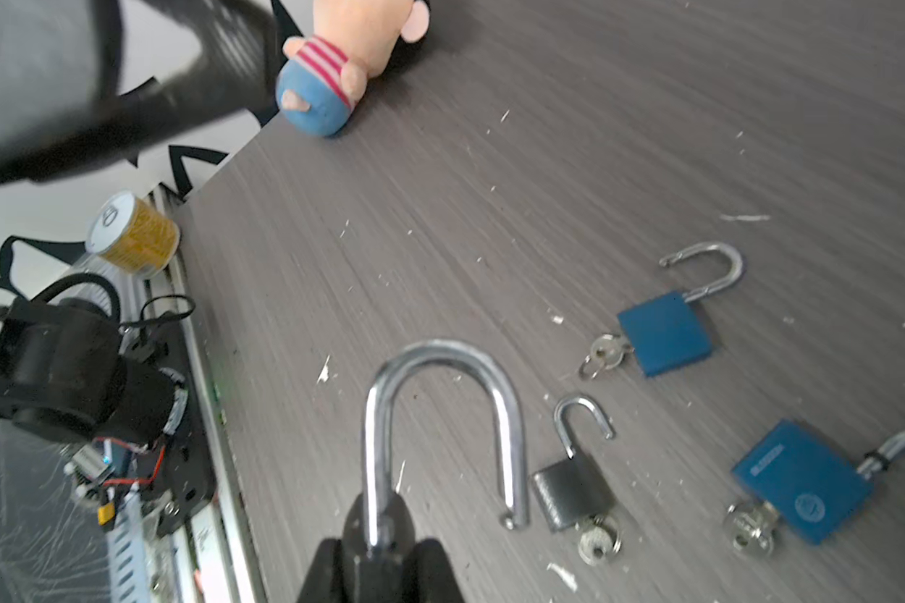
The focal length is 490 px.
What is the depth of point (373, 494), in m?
0.08
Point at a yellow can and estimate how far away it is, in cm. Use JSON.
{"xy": [132, 234], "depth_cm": 52.0}
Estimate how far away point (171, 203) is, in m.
0.64
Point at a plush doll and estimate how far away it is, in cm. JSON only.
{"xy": [355, 49], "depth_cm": 44.9}
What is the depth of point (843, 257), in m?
0.25
